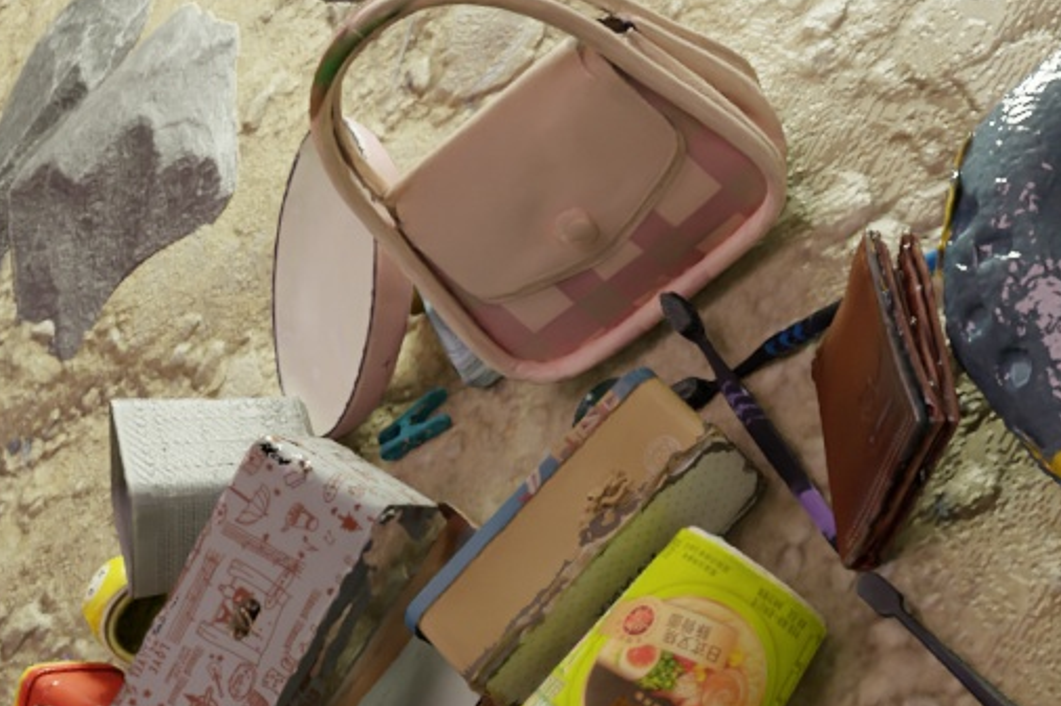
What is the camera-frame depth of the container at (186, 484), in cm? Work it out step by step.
Opposite edges: (110, 435), (313, 435)
Physical span across the view ~ 11.8 cm
Apparent span = 313 - 110 = 203 px
Focal length ~ 1920 px
Distance from the camera = focal length * physical span / apparent span = 1920 * 11.8 / 203 = 111.6 cm
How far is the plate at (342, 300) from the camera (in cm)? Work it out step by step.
Opposite edges: (352, 126), (350, 433)
Physical span across the view ~ 18.3 cm
Apparent span = sqrt((352 - 350)**2 + (433 - 126)**2) = 307 px
Distance from the camera = focal length * physical span / apparent span = 1920 * 18.3 / 307 = 114.4 cm
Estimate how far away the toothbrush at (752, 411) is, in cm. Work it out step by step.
Opposite edges: (661, 305), (836, 527)
Physical span across the view ~ 13.6 cm
Apparent span = sqrt((836 - 661)**2 + (527 - 305)**2) = 283 px
Distance from the camera = focal length * physical span / apparent span = 1920 * 13.6 / 283 = 92.3 cm
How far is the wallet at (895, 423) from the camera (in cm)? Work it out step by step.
Opposite edges: (865, 232), (902, 524)
Physical span across the view ~ 12.8 cm
Apparent span = sqrt((902 - 865)**2 + (524 - 232)**2) = 294 px
Distance from the camera = focal length * physical span / apparent span = 1920 * 12.8 / 294 = 83.6 cm
